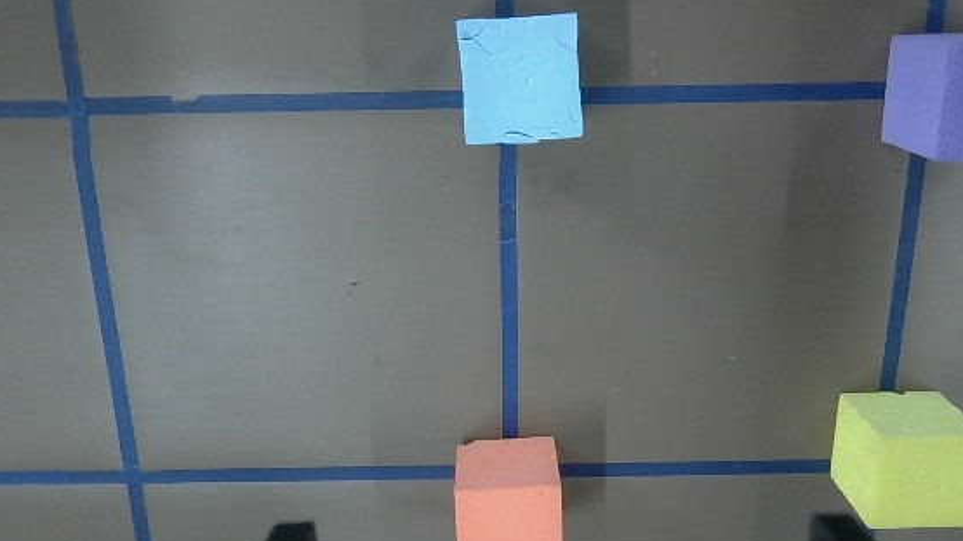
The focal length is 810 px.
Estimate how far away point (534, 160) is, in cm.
46.6
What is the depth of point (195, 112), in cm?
45.9
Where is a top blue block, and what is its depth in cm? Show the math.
Pixel: (520, 70)
Opposite edges: (516, 18), (523, 143)
Apparent size = √((523 - 516)² + (143 - 18)²) = 125 px
True size ≈ 6.0 cm
Distance from the camera = focal length × true size / apparent size = 810 × 6.0 / 125 = 38.9 cm
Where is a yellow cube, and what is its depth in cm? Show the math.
Pixel: (906, 453)
Opposite edges: (909, 392), (909, 526)
Apparent size = 526 - 392 = 134 px
True size ≈ 8.0 cm
Distance from the camera = focal length × true size / apparent size = 810 × 8.0 / 134 = 48.4 cm
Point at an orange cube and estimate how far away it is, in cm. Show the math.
Pixel: (508, 480)
Opposite edges: (456, 509), (561, 505)
Apparent size = √((561 - 456)² + (509 - 505)²) = 105 px
True size ≈ 5.9 cm
Distance from the camera = focal length × true size / apparent size = 810 × 5.9 / 105 = 45.5 cm
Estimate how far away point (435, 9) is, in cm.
44.3
